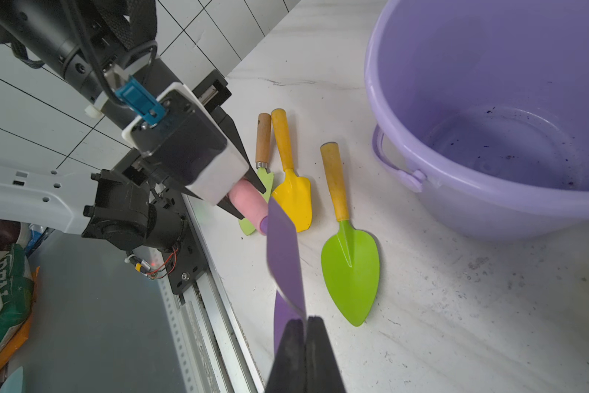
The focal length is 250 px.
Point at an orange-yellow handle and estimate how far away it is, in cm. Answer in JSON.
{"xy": [330, 148], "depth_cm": 34.6}
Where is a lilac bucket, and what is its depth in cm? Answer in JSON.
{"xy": [518, 74], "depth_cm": 26.2}
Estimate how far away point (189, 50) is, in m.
0.563
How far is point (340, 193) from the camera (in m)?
0.331
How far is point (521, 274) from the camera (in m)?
0.241
